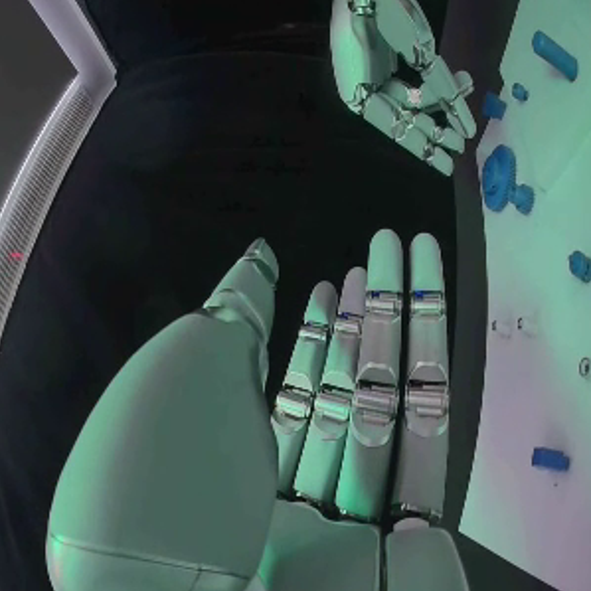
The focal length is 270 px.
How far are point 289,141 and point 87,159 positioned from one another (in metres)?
0.907

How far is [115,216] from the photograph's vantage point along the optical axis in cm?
75.6

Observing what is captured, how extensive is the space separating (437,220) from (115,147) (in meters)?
1.151

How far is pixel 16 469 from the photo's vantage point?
1.547 feet

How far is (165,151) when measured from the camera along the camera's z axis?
0.804 metres

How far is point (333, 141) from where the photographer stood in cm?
71.5

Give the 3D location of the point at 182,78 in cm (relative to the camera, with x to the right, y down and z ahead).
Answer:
(-42.7, -75.2, 94.4)

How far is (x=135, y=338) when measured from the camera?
0.606 meters

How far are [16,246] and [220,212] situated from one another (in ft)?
3.591

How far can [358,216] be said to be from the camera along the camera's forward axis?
0.631 metres

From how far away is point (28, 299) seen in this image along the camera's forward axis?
742 mm

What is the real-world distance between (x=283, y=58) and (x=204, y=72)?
0.321m

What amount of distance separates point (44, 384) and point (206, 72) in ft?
3.687

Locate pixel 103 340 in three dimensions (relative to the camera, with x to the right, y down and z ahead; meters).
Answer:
(-0.532, 0.091, 0.619)

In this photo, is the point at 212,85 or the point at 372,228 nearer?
the point at 372,228

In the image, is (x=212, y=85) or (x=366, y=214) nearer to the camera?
(x=366, y=214)

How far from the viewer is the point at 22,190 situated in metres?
0.829

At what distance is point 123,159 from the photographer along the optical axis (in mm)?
847

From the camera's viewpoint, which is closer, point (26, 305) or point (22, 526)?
point (22, 526)

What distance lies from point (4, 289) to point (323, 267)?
1.380m

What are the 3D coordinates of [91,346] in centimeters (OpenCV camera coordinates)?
(-58.2, 10.6, 62.0)
